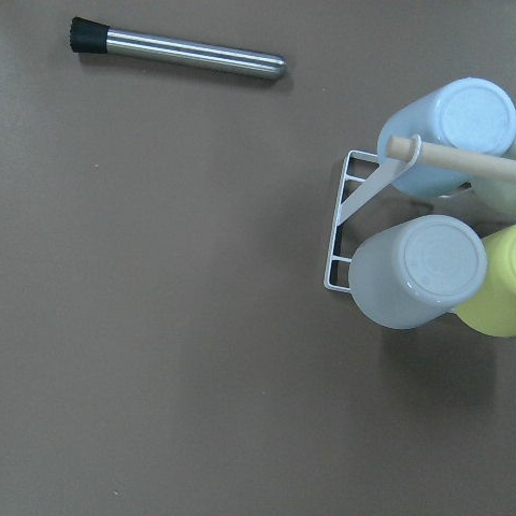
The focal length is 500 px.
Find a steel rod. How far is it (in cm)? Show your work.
Position in the image: (176, 47)
Edges: (70, 34), (284, 74)
Apparent span = sqrt((284 - 70)^2 + (74 - 34)^2) = 218 px
Real span ≈ 20.7 cm
Distance = focal length * real span / apparent span = 500 * 20.7 / 218 = 47.5 cm
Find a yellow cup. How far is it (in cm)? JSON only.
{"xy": [511, 276], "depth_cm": 30.8}
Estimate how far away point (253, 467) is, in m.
0.426
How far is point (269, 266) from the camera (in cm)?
45.6
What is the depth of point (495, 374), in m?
0.445
